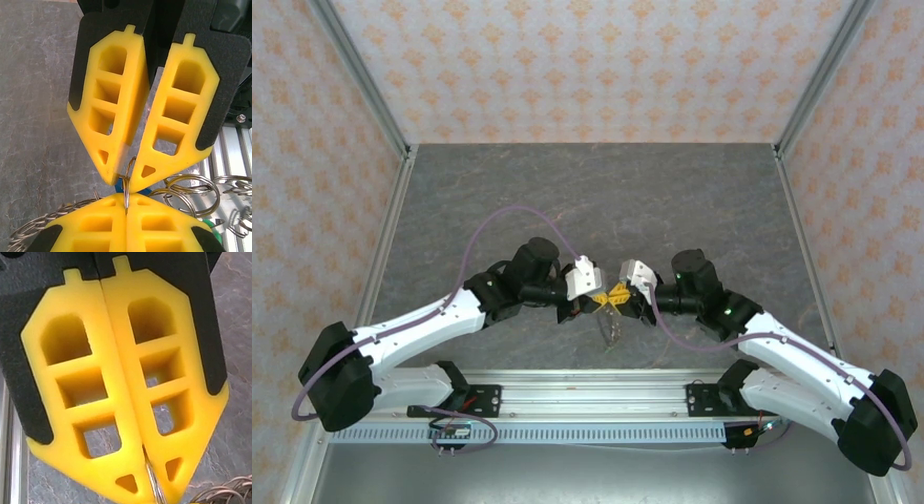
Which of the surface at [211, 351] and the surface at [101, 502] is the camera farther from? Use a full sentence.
From the camera's viewpoint, the farther of the surface at [211, 351] and the surface at [101, 502] is the surface at [101, 502].
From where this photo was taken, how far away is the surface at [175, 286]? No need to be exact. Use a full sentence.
In camera coordinates, the surface at [175, 286] has a depth of 9 centimeters.
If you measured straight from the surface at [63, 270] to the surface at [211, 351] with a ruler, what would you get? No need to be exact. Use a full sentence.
The direct distance between the surface at [63, 270] and the surface at [211, 351] works out to 4 centimeters.
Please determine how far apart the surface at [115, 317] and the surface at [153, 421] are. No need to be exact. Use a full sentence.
The vector from the surface at [115, 317] to the surface at [153, 421] has a length of 3 centimeters.
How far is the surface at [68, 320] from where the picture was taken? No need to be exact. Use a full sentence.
The distance between the lens and the surface at [68, 320] is 9 centimeters.
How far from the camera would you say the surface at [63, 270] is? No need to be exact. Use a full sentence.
From where the picture was taken, the surface at [63, 270] is about 8 centimeters away.
